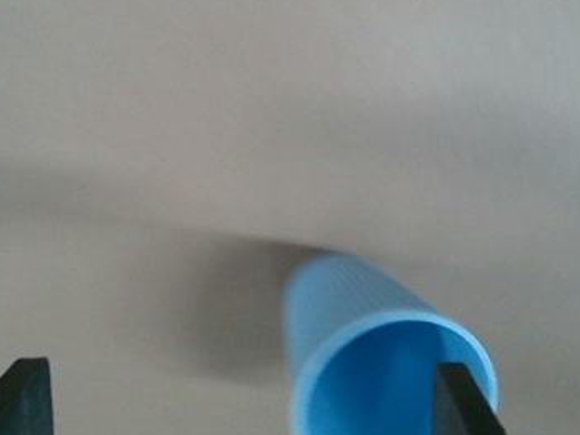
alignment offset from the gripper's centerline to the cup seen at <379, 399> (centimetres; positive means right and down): +5.5, +6.2
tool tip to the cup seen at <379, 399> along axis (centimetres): 12.9
